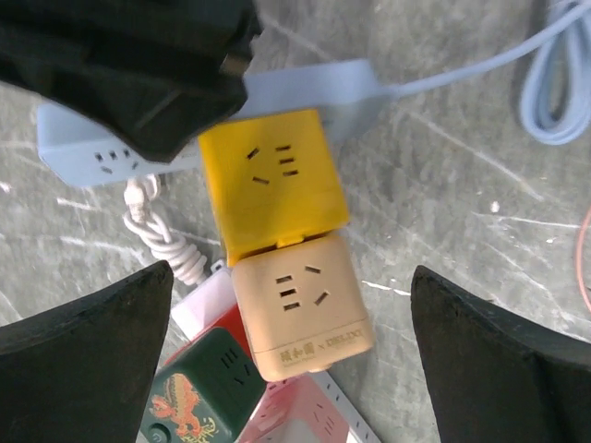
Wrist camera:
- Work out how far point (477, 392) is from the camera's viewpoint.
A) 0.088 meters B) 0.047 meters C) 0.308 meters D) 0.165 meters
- A) 0.088 meters
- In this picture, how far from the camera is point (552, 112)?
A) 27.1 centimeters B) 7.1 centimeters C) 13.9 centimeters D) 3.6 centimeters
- A) 27.1 centimeters
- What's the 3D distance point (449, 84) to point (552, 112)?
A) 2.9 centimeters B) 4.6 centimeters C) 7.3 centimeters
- C) 7.3 centimeters
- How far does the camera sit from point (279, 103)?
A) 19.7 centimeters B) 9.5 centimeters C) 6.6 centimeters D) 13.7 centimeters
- A) 19.7 centimeters
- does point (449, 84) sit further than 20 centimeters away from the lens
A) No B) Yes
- B) Yes
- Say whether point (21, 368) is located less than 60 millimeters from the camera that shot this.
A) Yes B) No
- B) No
